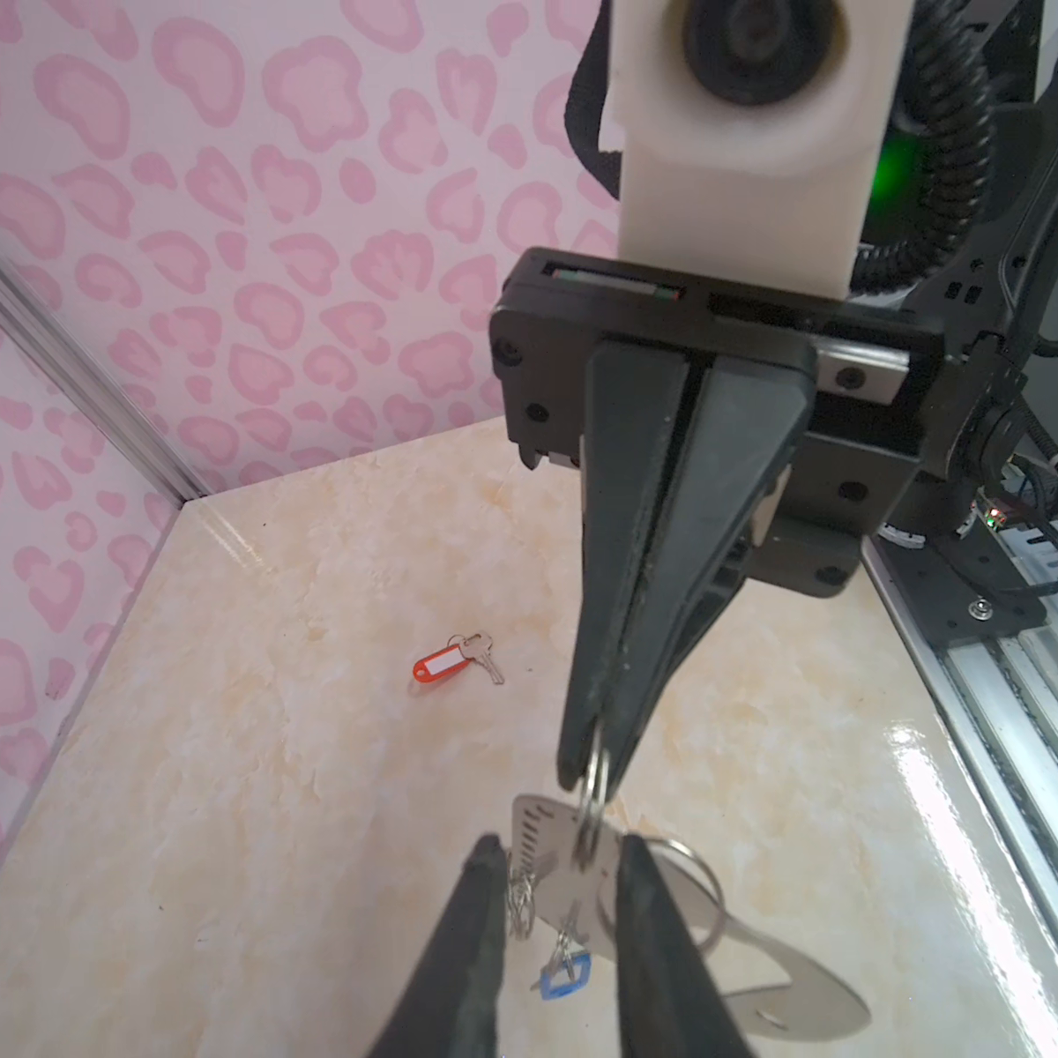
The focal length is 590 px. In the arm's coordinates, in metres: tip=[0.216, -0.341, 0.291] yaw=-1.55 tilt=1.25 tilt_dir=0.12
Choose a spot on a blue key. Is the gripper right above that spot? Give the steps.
Blue key: at (564, 975)
Spot straight below the gripper: (710, 1052)
Gap right in the image ~ -0.072 m
Gap up in the image ~ 0.033 m
Image right, in the arm's axes = (cos(yaw), sin(yaw)) = (cos(-1.55), sin(-1.55)) = (0.021, -1.000)
Image up, in the arm's axes = (-sin(yaw), cos(yaw)) = (1.000, 0.021)
Move = gap right * image right + gap up * image up = -0.072 * (0.021, -1.000) + 0.033 * (1.000, 0.021) = (0.031, 0.073) m
Target = tip + move = (0.216, -0.341) + (0.031, 0.073) = (0.247, -0.268) m
Distance to move = sqrt(0.031**2 + 0.073**2) = 0.079 m
Lined up (within 0.02 m)? 0.079 >= 0.02, so no
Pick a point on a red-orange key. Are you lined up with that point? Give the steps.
Red-orange key: at (450, 661)
Spot straight below the gripper: (710, 1052)
Gap right in the image ~ -0.160 m
Gap up in the image ~ 0.229 m
Image right, in the arm's axes = (cos(yaw), sin(yaw)) = (cos(-1.55), sin(-1.55)) = (0.021, -1.000)
Image up, in the arm's axes = (-sin(yaw), cos(yaw)) = (1.000, 0.021)
Move = gap right * image right + gap up * image up = -0.160 * (0.021, -1.000) + 0.229 * (1.000, 0.021) = (0.226, 0.165) m
Target = tip + move = (0.216, -0.341) + (0.226, 0.165) = (0.442, -0.176) m
Distance to move = sqrt(0.226**2 + 0.165**2) = 0.280 m
Lined up (within 0.02 m)? 0.280 >= 0.02, so no
